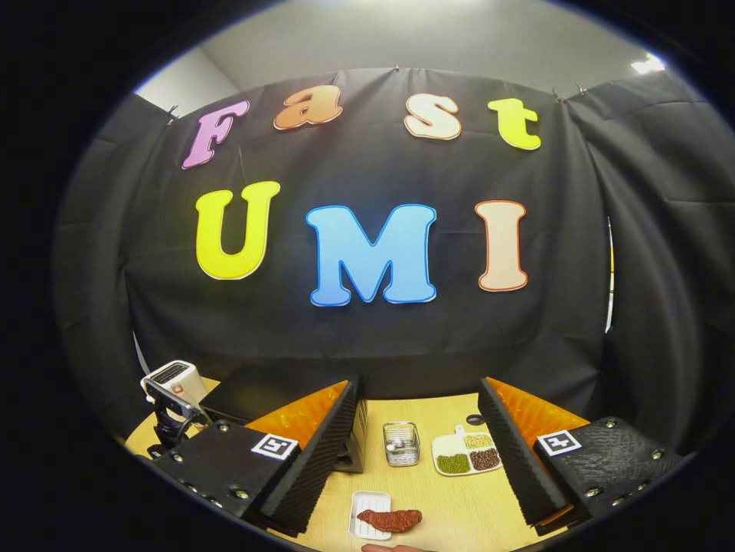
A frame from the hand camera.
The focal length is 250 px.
What's the z-distance of pixel (418,228) from the camera in mm? Digits only.

607

What's the depth to pixel (355,295) in mm? Digits only.

632

Find the depth of pixel (387,217). I need it in mm. Digits only.

608

does pixel (288,203) sit closer to the lens than pixel (369,438) does
Reply YES or NO.

NO

